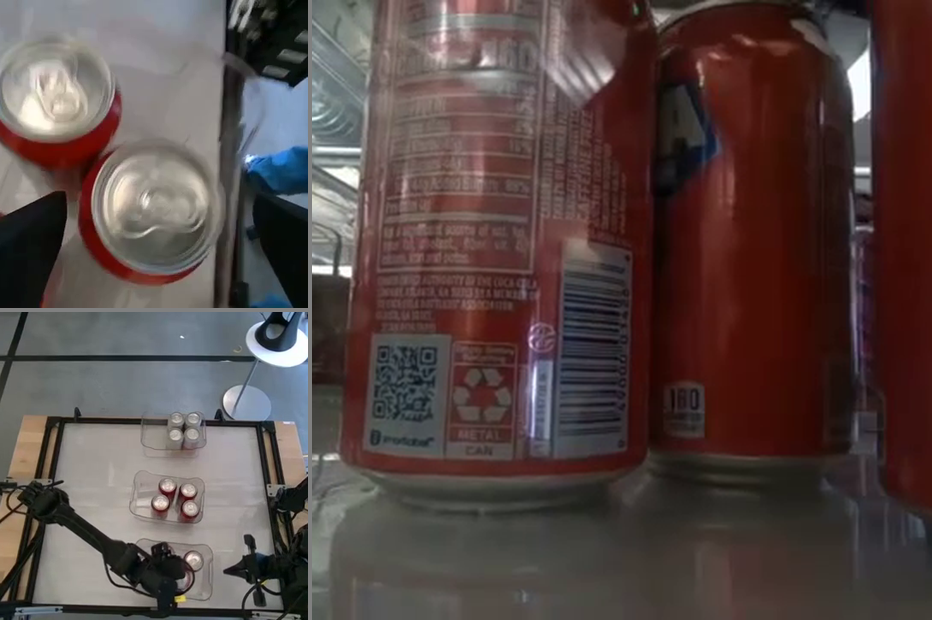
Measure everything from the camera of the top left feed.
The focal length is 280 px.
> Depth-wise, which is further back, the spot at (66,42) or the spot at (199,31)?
The spot at (199,31) is farther.
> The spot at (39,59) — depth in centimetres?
It's roughly 12.1 cm from the lens.
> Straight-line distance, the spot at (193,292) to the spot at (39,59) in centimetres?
Looks like 19.9 cm.
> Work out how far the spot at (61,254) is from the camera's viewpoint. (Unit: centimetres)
It's about 20.6 cm away.
